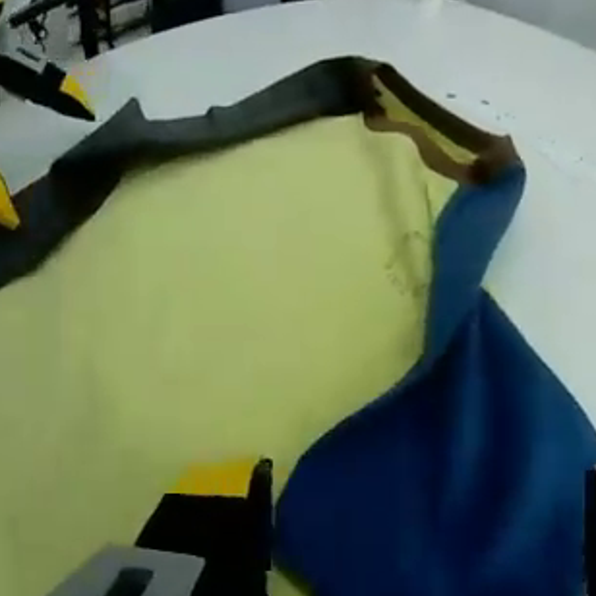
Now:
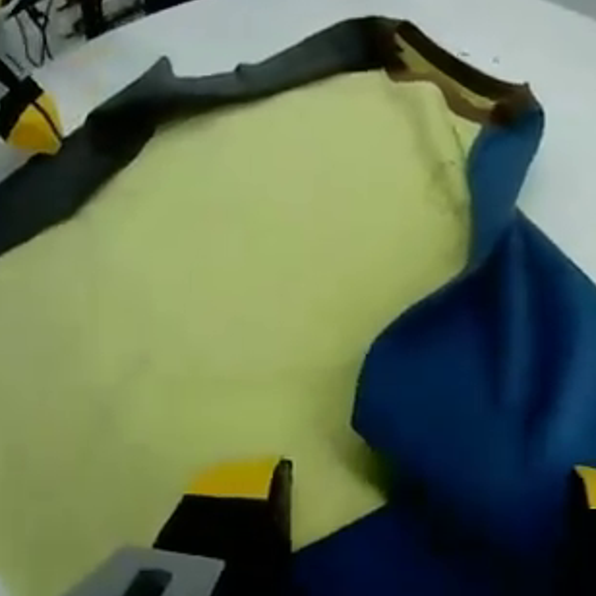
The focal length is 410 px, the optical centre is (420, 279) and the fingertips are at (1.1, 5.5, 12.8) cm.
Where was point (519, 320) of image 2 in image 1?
[465, 437]
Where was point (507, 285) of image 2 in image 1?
[459, 390]
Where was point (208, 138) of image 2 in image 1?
[176, 186]
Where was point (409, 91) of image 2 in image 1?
[382, 143]
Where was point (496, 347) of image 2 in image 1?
[439, 466]
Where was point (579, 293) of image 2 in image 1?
[542, 397]
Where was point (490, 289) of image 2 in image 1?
[439, 395]
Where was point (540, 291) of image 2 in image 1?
[495, 397]
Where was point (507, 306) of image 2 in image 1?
[456, 417]
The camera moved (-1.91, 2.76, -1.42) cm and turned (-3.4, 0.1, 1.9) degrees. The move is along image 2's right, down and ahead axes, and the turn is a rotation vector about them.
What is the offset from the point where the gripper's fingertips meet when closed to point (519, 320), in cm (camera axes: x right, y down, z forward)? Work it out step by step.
Match in image 1: (465, 437)
Lens distortion: small
Without the rotation = (465, 437) rotated by (3.4, -0.1, -1.9) degrees = (468, 408)
Disparity in y = 408 - 320 = 88 px
Pixels from centre = 408 - 279 = 129 px
Depth = (focal length * move down - pixels from centre * move ahead) / disparity = (410 * 2.76 - 129 * (-1.42)) / 88 = (1131.6 - (-183.18)) / 88 = 1314.78 / 88 = 14.9 cm
Right of the camera = (x - centre x) * depth / focal length = (519 - 420) * 14.9 / 410 = 3.6 cm
Down from the camera = (y - centre y) * depth / focal length = (320 - 279) * 14.9 / 410 = 1.5 cm
From the fingertips = (right, down, depth) - fingertips = (3.6, 1.5, 14.9) - (1.1, 5.5, 12.8) = (2.5, -4.0, 2.1) cm
Between the fingers? no
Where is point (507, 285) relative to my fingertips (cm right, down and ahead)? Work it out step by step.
Match in image 1: (459, 390)
Lens distortion: small
Without the rotation = (459, 390) rotated by (3.4, -0.1, -1.9) degrees = (461, 363)
Disparity in y = 363 - 285 = 78 px
Pixels from centre = 363 - 279 = 84 px
Depth = (focal length * move down - pixels from centre * move ahead) / disparity = (410 * 2.76 - 84 * (-1.42)) / 78 = (1131.6 - (-119.28)) / 78 = 1250.88 / 78 = 16.0 cm
Right of the camera = (x - centre x) * depth / focal length = (507 - 420) * 16.0 / 410 = 3.4 cm
Down from the camera = (y - centre y) * depth / focal length = (285 - 279) * 16.0 / 410 = 0.2 cm
From the fingertips = (right, down, depth) - fingertips = (3.4, 0.2, 16.0) - (1.1, 5.5, 12.8) = (2.3, -5.3, 3.2) cm
Between the fingers? no
